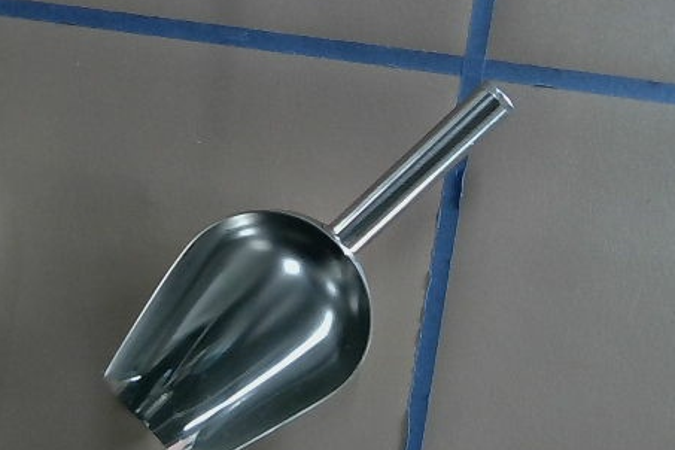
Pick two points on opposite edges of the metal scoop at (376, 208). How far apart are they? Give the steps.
Actual span ≈ 23.6 cm
Endpoints: (147, 425), (501, 92)
Apparent span = √((501 - 147)² + (425 - 92)²) = 486 px
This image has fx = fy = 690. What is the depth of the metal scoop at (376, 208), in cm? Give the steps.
Distance = focal length · actual span / apparent span = 690 · 23.6 / 486 = 33.5 cm
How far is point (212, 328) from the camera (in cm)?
33.6
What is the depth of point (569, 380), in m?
0.354
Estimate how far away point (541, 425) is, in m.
0.356
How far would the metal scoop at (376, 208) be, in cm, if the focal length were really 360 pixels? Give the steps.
Distance = focal length · actual span / apparent span = 360 · 23.6 / 486 = 17.5 cm
